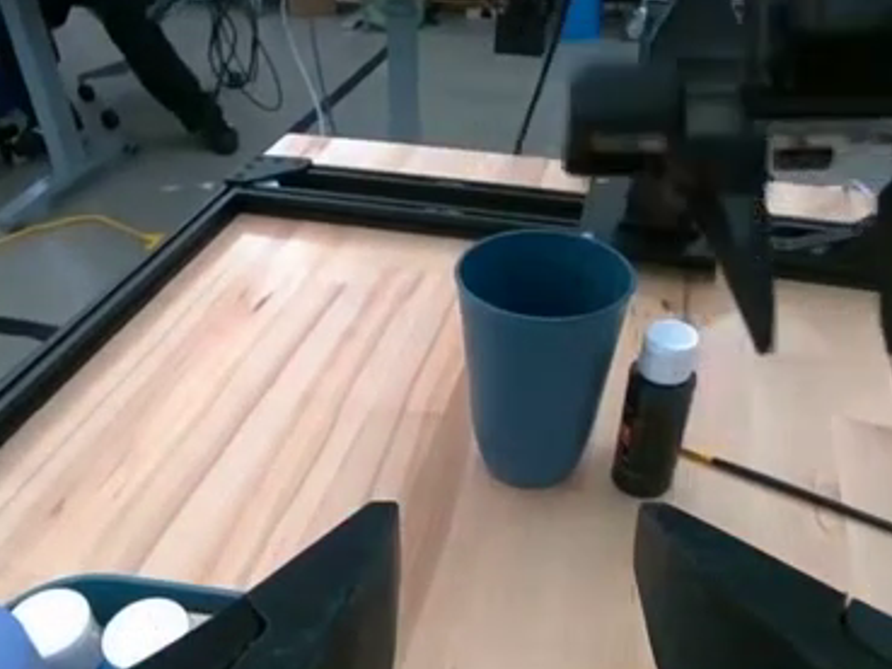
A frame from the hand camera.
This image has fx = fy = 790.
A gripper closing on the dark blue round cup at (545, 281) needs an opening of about 3 inches.
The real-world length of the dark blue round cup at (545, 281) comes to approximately 5 inches.
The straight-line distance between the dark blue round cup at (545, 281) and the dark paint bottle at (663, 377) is 3 inches.
